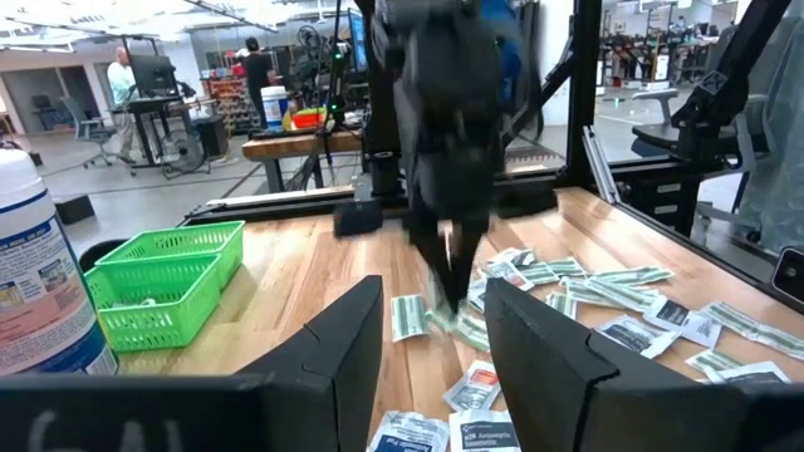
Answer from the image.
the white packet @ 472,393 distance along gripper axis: 16.1 cm
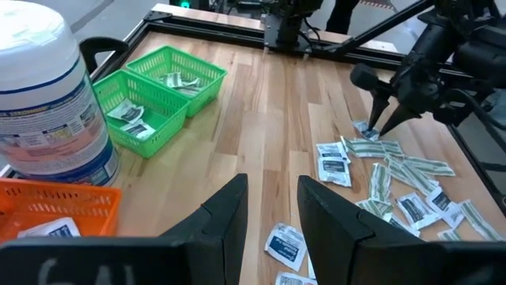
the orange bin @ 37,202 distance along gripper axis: 16.8 cm
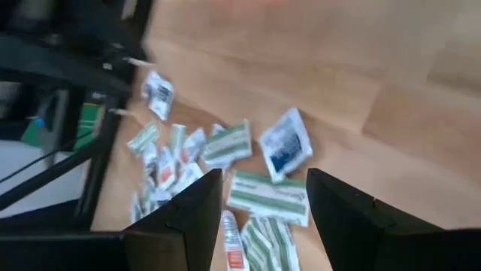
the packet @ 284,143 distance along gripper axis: 9.9 cm
